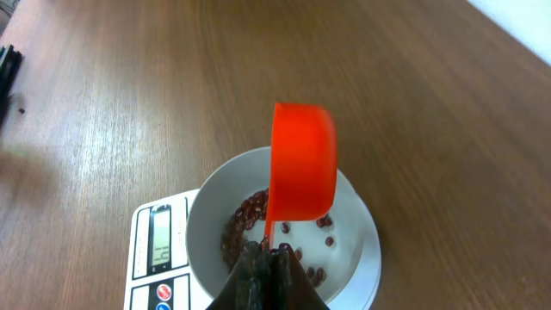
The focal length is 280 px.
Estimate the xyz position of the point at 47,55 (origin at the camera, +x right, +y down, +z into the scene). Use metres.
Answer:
(-0.401, -0.176, 0.493)

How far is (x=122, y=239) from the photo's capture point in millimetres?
285

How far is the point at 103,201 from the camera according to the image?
0.313 metres

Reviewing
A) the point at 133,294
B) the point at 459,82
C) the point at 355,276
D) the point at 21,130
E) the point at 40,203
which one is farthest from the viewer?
the point at 21,130

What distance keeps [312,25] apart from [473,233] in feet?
1.191

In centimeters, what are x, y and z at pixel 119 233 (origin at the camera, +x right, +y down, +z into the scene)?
(-16.0, 8.3, 28.9)

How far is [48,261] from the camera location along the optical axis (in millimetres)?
282

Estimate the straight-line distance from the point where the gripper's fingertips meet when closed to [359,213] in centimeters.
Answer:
10.7

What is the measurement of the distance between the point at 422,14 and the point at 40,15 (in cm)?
73.8

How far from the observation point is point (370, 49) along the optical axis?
402mm

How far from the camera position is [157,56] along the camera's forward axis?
1.480 ft

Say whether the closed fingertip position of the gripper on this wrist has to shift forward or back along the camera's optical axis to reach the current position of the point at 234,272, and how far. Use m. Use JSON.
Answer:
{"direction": "back", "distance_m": 0.024}

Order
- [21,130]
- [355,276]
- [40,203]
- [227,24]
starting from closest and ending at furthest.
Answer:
[355,276]
[40,203]
[21,130]
[227,24]

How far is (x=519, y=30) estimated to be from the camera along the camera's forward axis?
36.9 cm

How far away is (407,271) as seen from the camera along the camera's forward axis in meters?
0.240

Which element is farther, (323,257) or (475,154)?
(475,154)

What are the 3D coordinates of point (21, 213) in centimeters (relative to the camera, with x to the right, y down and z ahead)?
(-28.9, 6.8, 31.7)

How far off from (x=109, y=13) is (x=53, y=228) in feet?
1.462

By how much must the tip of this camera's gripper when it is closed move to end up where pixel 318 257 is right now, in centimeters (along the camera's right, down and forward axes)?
(3.5, 4.3, 11.8)

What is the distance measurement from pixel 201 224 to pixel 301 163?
0.414 feet

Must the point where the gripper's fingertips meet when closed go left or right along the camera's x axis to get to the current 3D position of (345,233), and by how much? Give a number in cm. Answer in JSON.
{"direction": "right", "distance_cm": 5.3}

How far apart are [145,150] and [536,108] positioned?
46.3 centimetres

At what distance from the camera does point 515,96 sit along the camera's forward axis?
329 mm

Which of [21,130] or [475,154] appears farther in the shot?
[21,130]

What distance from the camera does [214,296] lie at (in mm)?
167

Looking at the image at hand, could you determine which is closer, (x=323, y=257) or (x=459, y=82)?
(x=323, y=257)

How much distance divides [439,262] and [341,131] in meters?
0.163
